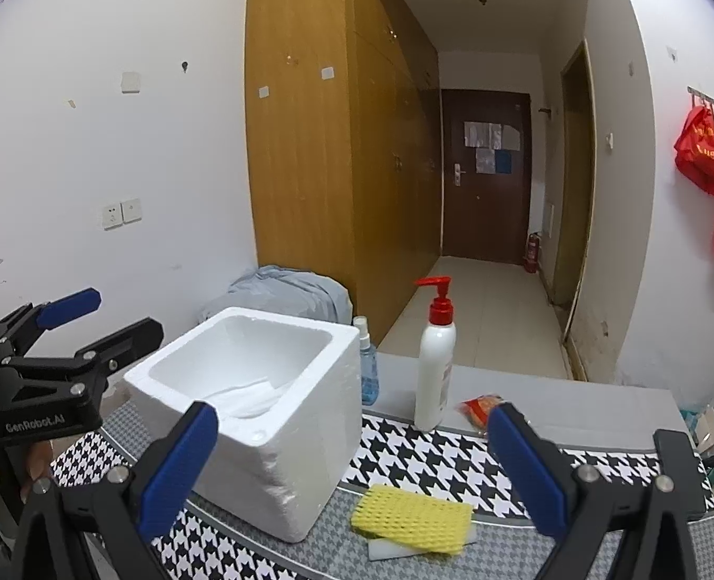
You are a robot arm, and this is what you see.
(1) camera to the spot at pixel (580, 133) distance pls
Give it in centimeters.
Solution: Close to 187.4 centimeters.
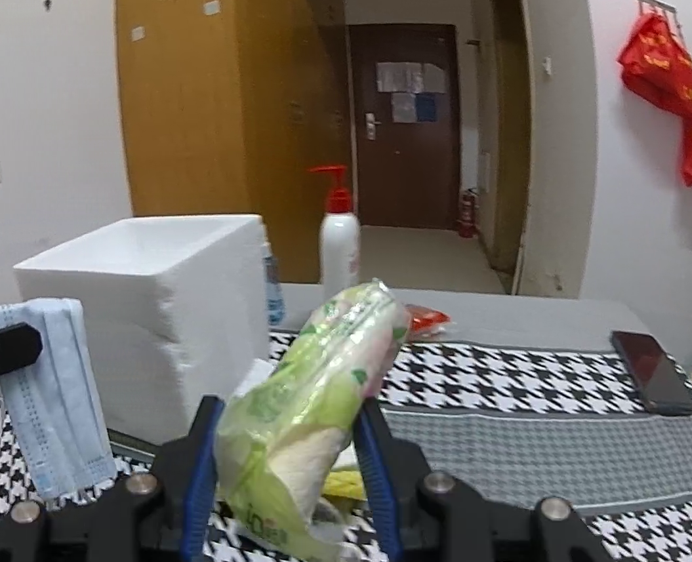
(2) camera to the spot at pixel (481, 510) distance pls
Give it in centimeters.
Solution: Close to 6.8 centimeters.
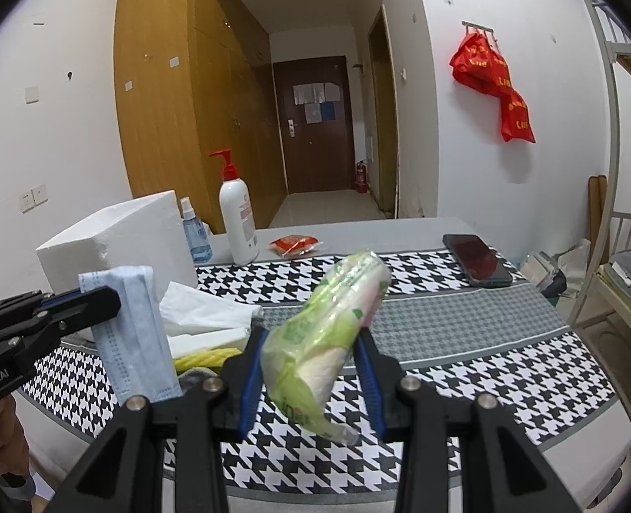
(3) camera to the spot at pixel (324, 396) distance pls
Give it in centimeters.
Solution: Close to 8.8 centimeters.
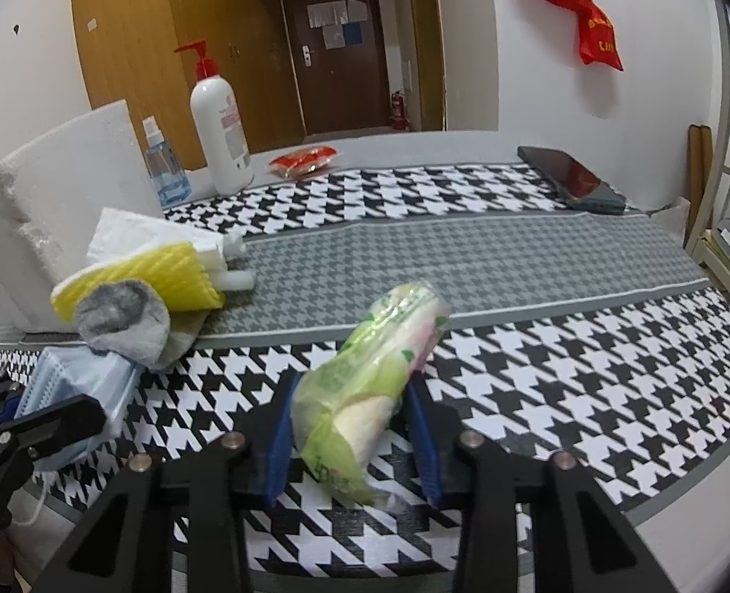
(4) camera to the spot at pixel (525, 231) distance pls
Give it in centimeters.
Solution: Close to 22.9 centimeters.
